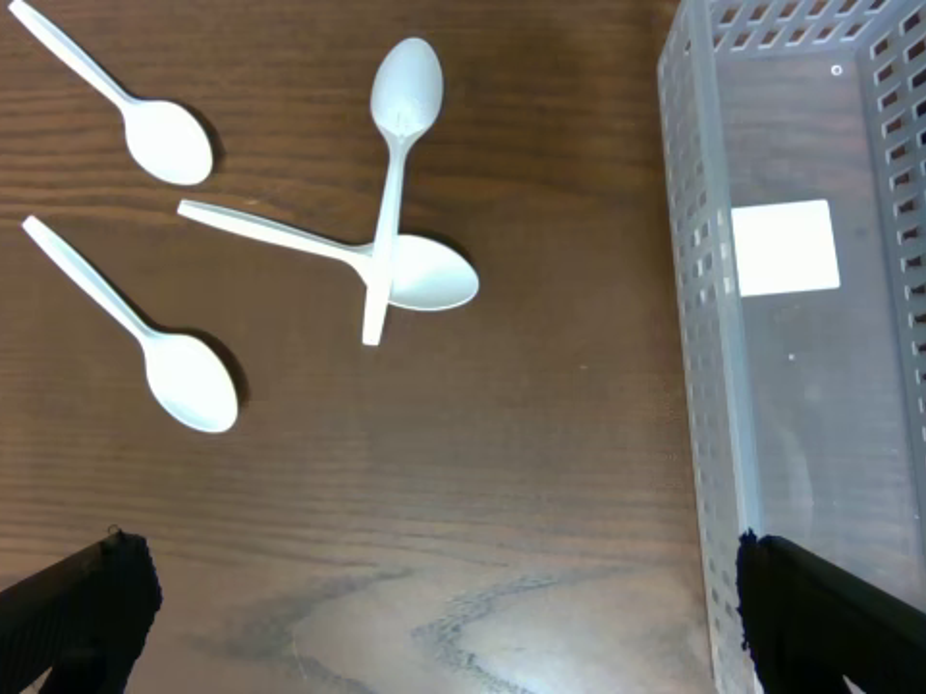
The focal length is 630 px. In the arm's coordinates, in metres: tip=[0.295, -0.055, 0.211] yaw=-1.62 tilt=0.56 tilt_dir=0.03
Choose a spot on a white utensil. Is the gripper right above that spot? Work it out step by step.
White utensil: at (188, 374)
Spot straight below the gripper: (457, 460)
Error right in the picture ≈ -0.138 m
Error up in the picture ≈ 0.041 m
Picture right, in the arm's axes = (cos(yaw), sin(yaw)) = (cos(-1.62), sin(-1.62)) = (-0.049, -0.999)
Picture up, in the arm's axes = (-sin(yaw), cos(yaw)) = (0.999, -0.049)
Move = error right × picture right + error up × picture up = -0.138 × (-0.049, -0.999) + 0.041 × (0.999, -0.049) = (0.048, 0.136) m
Goal = tip + move = (0.295, -0.055) + (0.048, 0.136) = (0.343, 0.081) m
Distance to move = √(0.048² + 0.136²) = 0.144 m
Lined up (within 0.02 m)? 0.144 ≥ 0.02, so no
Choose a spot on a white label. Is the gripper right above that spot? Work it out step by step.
White label: at (784, 232)
Spot straight below the gripper: (457, 460)
Error right in the picture ≈ 0.162 m
Error up in the picture ≈ 0.116 m
Picture right, in the arm's axes = (cos(yaw), sin(yaw)) = (cos(-1.62), sin(-1.62)) = (-0.049, -0.999)
Picture up, in the arm's axes = (-sin(yaw), cos(yaw)) = (0.999, -0.049)
Move = error right × picture right + error up × picture up = 0.162 × (-0.049, -0.999) + 0.116 × (0.999, -0.049) = (0.108, -0.168) m
Goal = tip + move = (0.295, -0.055) + (0.108, -0.168) = (0.403, -0.223) m
Distance to move = √(0.108² + (-0.168)²) = 0.200 m
Lined up (within 0.02 m)? 0.200 ≥ 0.02, so no
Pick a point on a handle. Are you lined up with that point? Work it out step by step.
Handle: at (72, 263)
Spot straight below the gripper: (457, 460)
Error right in the picture ≈ -0.209 m
Error up in the picture ≈ 0.102 m
Picture right, in the arm's axes = (cos(yaw), sin(yaw)) = (cos(-1.62), sin(-1.62)) = (-0.049, -0.999)
Picture up, in the arm's axes = (-sin(yaw), cos(yaw)) = (0.999, -0.049)
Move = error right × picture right + error up × picture up = -0.209 × (-0.049, -0.999) + 0.102 × (0.999, -0.049) = (0.112, 0.204) m
Goal = tip + move = (0.295, -0.055) + (0.112, 0.204) = (0.407, 0.149) m
Distance to move = √(0.112² + 0.204²) = 0.233 m
Lined up (within 0.02 m)? 0.233 ≥ 0.02, so no
